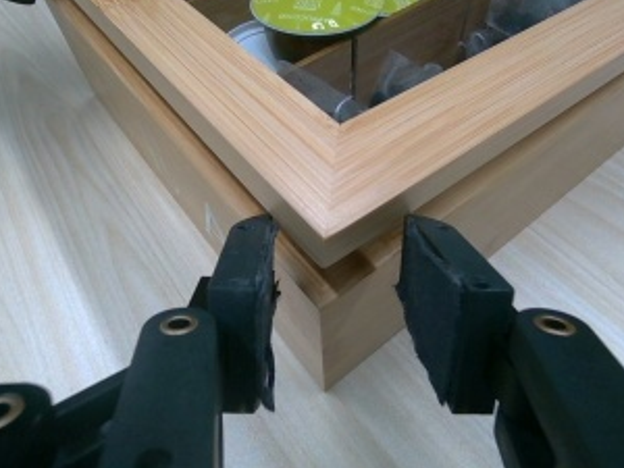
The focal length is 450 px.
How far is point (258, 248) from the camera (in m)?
0.083
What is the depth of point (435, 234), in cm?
8.7
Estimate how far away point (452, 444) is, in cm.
15.7
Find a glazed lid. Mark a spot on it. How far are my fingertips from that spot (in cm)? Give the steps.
Where the fingertips would meet: at (334, 246), depth ~ 11.2 cm
Glazed lid: at (313, 5), depth ~ 17.5 cm
Forward = object depth - fingertip depth = 17.5 - 11.2 = 6.3 cm
Right of the fingertips ~ -0.3 cm
Down from the fingertips ~ -9.0 cm
Total distance = sqrt(forward**2 + right**2 + down**2) = sqrt(6.3**2 + (-0.3)**2 + (-9.0)**2) = 11.0 cm
